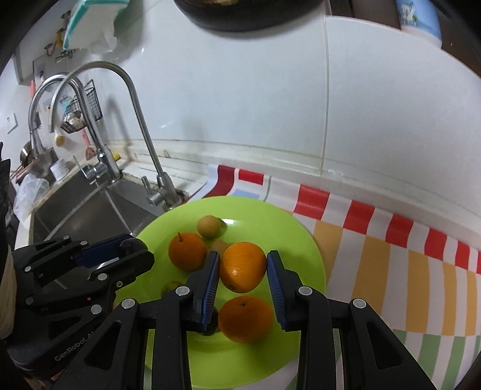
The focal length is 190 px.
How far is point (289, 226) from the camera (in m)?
0.198
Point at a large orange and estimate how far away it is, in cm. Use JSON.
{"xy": [243, 266], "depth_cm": 11.0}
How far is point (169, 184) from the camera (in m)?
0.280
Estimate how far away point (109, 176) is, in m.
0.405
